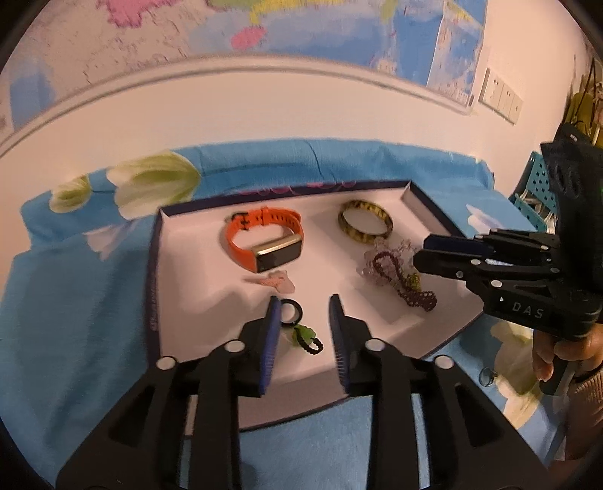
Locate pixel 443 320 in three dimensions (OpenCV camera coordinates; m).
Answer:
(0.124, 0.069, 0.170)

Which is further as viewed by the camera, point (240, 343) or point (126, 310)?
point (126, 310)

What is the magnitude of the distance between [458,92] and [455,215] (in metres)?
0.24

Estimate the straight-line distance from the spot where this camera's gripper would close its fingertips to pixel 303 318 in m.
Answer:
0.04

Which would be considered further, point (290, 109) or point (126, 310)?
point (290, 109)

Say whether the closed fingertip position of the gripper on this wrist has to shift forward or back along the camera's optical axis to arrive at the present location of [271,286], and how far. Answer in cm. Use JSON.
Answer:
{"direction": "forward", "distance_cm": 4.5}

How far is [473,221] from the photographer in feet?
0.95

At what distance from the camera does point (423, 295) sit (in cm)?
18.1

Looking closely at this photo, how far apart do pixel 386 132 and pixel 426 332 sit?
0.964 feet

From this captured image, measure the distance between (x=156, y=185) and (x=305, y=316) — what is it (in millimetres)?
227

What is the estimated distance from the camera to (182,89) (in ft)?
0.62

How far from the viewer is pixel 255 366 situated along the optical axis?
70mm

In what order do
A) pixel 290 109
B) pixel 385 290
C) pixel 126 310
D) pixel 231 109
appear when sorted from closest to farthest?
pixel 126 310 → pixel 385 290 → pixel 231 109 → pixel 290 109

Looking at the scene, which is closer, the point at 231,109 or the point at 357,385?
the point at 357,385

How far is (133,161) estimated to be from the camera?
0.701 ft

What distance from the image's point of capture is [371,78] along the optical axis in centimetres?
24.7

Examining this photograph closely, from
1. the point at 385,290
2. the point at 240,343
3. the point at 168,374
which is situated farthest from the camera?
the point at 385,290

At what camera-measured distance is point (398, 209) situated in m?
0.27

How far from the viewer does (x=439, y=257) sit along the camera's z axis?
142 mm

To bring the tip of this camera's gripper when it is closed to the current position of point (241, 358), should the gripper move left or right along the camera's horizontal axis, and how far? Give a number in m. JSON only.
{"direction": "left", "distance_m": 0.021}

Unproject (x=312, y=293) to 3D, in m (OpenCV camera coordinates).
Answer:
(0.007, 0.039, 0.177)

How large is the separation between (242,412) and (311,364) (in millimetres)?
56

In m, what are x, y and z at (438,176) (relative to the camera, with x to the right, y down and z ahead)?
(0.260, -0.128, 0.379)

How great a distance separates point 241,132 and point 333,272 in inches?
7.79

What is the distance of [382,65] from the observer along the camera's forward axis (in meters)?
0.23

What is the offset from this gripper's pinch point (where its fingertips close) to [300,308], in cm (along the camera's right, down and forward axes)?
(-0.2, 1.3, 3.5)

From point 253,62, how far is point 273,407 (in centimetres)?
31.3
